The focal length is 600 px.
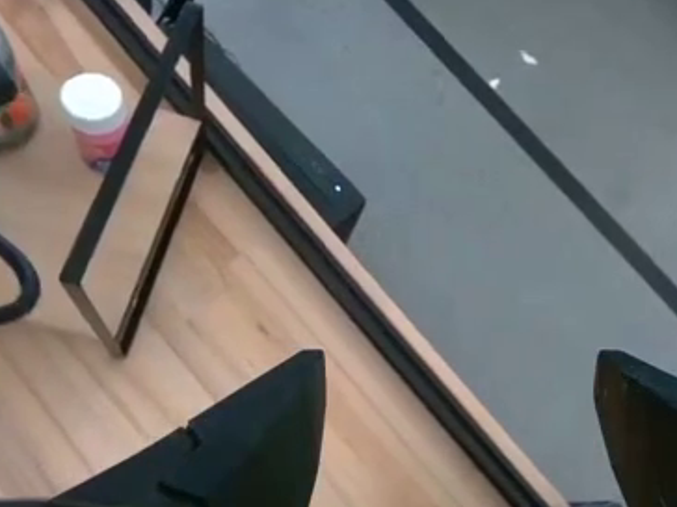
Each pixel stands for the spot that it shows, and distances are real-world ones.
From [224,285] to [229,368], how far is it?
72 mm

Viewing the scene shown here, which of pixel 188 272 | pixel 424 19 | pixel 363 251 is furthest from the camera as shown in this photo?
pixel 424 19

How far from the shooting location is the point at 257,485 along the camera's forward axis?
0.232 ft

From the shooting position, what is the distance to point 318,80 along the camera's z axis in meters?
1.691

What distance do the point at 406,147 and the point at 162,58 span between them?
131.6 cm

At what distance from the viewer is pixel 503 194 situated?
1.655m

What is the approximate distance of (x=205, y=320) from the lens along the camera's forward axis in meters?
0.512

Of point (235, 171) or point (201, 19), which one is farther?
point (235, 171)

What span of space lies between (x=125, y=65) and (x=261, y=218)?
196 millimetres

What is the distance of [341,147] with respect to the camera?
63.82 inches

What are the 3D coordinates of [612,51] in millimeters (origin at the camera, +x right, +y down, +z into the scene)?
(921, -681, 1947)

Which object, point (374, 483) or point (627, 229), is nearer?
point (374, 483)

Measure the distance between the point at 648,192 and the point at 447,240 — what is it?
70.0 centimetres

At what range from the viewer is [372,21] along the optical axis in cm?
180.5

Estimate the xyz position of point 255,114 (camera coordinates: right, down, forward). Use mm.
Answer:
(-130, -224, 1006)

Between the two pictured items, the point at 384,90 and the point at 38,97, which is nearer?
the point at 38,97

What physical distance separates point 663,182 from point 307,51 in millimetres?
1142

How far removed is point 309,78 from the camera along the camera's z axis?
1.689 meters

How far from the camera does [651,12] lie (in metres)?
2.059

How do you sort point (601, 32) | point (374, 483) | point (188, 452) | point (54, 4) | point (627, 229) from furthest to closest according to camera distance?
point (601, 32) > point (627, 229) > point (54, 4) > point (374, 483) > point (188, 452)

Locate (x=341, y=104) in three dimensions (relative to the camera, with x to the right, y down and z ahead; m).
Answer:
(0.013, -0.405, 1.673)

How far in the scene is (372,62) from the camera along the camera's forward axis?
174.8 cm

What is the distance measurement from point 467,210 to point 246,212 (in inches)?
45.15
